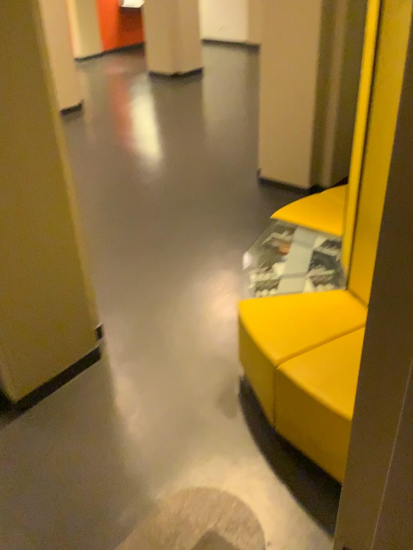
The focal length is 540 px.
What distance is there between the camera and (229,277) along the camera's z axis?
3.95 metres

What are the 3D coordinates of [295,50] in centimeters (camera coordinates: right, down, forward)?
(72, -183, 431)

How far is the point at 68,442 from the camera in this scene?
2728 mm

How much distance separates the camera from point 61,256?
2755mm

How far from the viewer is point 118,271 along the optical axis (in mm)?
4070

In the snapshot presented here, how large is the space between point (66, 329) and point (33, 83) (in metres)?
1.29

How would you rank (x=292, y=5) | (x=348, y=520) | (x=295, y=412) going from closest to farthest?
1. (x=348, y=520)
2. (x=295, y=412)
3. (x=292, y=5)

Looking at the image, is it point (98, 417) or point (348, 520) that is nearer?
point (348, 520)

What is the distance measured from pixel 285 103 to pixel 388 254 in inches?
153

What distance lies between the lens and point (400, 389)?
41.8 inches

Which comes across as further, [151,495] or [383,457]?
[151,495]

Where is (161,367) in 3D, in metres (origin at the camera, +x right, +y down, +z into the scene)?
(-0.26, 0.54, 3.17)

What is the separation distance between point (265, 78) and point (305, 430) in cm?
325

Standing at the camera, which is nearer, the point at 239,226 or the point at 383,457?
the point at 383,457

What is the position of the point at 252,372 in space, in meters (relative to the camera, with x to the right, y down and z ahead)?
(0.23, 0.48, 2.68)

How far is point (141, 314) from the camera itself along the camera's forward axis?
142 inches

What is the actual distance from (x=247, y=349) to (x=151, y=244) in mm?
1966

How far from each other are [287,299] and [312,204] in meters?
1.27

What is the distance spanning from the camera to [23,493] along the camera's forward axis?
2.50 metres

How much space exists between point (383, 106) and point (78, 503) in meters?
2.16

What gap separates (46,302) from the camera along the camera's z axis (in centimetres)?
277

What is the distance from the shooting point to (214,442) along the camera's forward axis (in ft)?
8.83

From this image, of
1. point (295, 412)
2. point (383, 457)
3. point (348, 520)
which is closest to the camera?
point (383, 457)
